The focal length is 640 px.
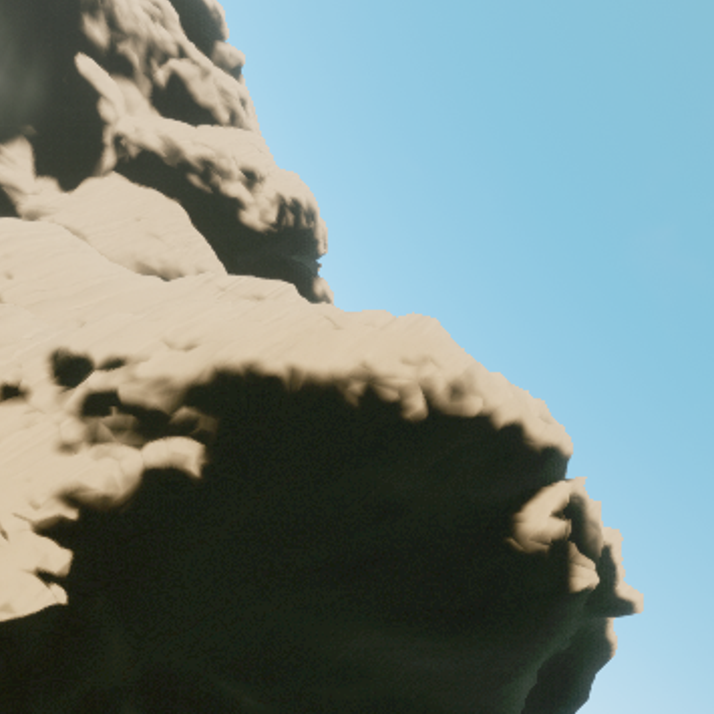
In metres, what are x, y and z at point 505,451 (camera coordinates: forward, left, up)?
(25.59, -5.44, -3.33)

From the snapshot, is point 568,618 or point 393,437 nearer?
point 393,437

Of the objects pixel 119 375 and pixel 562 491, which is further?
pixel 562 491

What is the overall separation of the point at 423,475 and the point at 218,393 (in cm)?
861

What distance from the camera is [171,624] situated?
2385cm

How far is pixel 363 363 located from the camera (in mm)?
24254

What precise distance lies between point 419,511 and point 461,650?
15.4ft

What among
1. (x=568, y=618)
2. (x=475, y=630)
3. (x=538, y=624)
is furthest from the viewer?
(x=568, y=618)

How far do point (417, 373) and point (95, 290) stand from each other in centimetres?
2333

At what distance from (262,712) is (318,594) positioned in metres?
7.44

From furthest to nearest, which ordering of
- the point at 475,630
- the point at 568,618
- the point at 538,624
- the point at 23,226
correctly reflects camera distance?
the point at 23,226, the point at 568,618, the point at 538,624, the point at 475,630

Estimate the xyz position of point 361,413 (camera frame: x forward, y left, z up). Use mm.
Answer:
(23866, -38, -1869)

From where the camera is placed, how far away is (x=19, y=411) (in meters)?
24.6

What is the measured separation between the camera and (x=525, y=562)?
24.5 m

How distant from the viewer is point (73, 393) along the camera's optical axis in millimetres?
24820

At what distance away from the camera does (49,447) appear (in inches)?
914

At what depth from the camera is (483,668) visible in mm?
26082

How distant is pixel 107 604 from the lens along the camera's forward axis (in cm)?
2150

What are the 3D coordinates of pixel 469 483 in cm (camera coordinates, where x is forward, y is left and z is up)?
(2642, -420, -467)

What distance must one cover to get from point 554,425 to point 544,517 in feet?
14.2

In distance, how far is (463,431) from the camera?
25079 millimetres

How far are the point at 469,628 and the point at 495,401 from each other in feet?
25.3

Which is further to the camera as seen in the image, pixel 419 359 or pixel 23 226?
pixel 23 226
